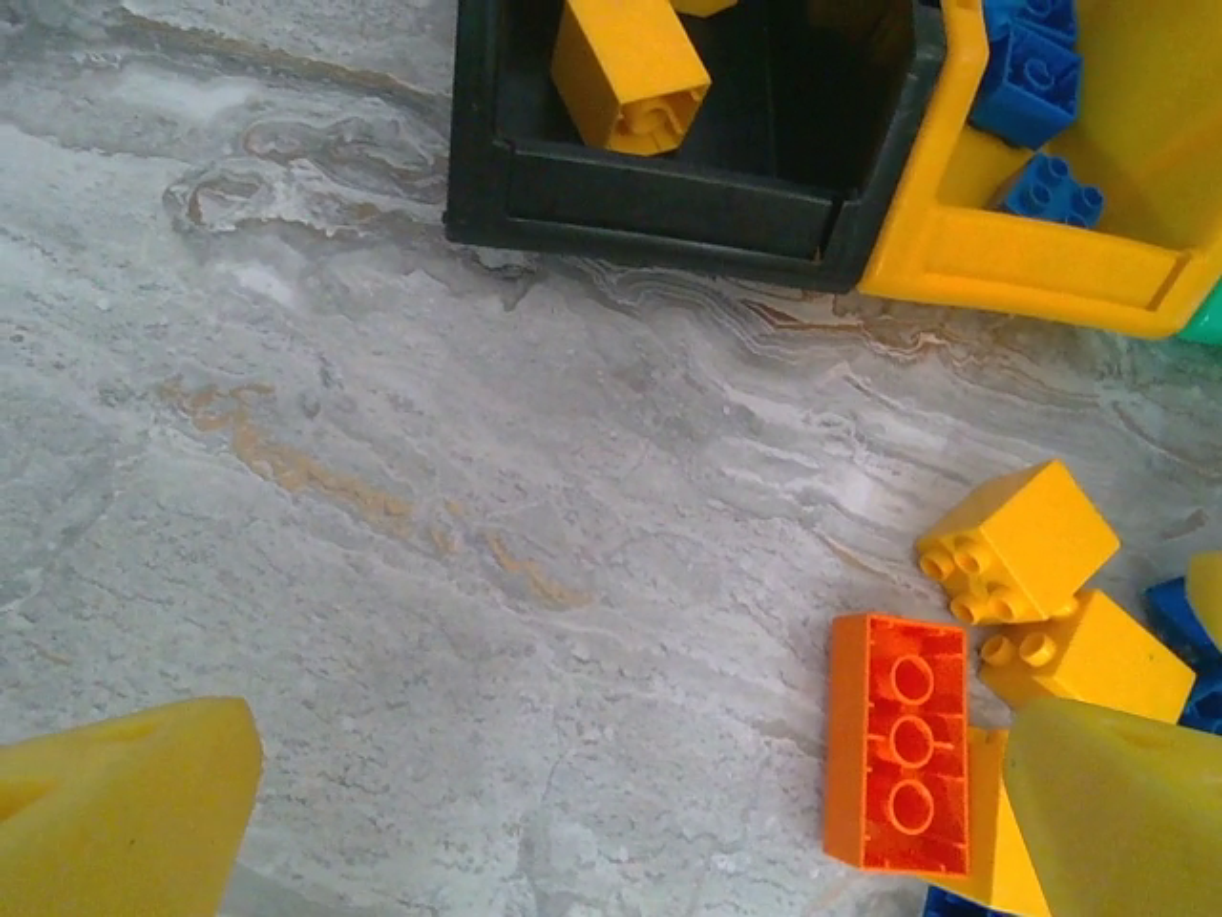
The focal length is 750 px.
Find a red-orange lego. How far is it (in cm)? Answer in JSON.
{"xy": [898, 721], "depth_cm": 19.8}
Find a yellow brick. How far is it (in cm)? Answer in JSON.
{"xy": [1012, 554], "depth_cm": 20.8}
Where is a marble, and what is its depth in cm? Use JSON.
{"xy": [516, 530], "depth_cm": 20.8}
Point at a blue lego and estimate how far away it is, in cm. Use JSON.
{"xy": [1028, 94], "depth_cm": 26.7}
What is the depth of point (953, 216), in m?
0.214
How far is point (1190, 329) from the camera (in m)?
0.249
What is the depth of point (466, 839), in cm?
18.4
